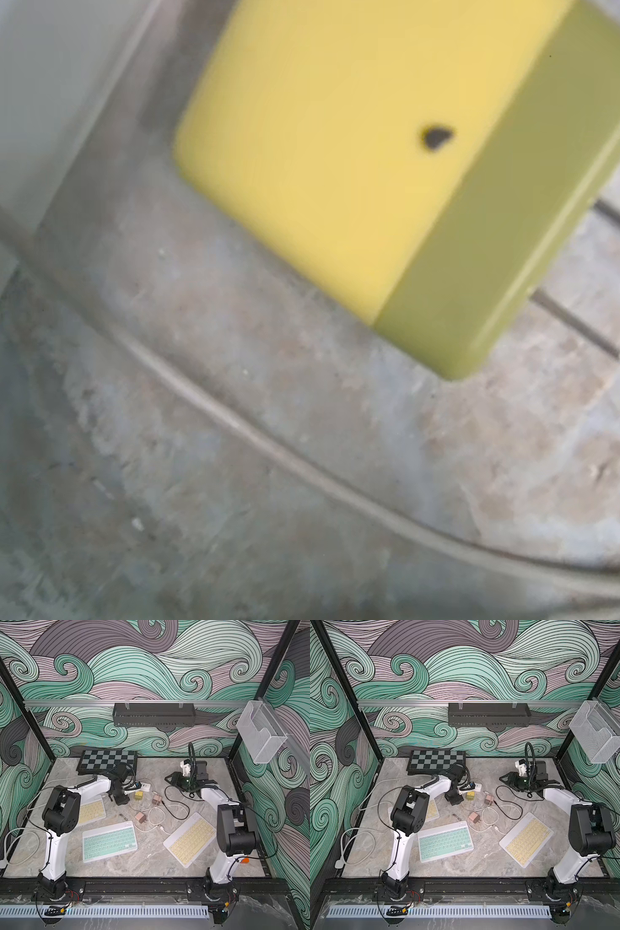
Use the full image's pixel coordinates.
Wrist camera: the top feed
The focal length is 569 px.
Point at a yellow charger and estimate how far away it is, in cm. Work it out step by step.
Position in the image: (385, 124)
Opposite edges: (237, 2), (575, 228)
Span in pixels = sqrt((575 - 237)^2 + (228 - 2)^2) = 407 px
True span ≈ 4.7 cm
Depth = focal length * true span / span in pixels = 569 * 4.7 / 407 = 6.6 cm
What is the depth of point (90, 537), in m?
0.12
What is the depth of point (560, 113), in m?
0.07
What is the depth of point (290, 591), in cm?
11.2
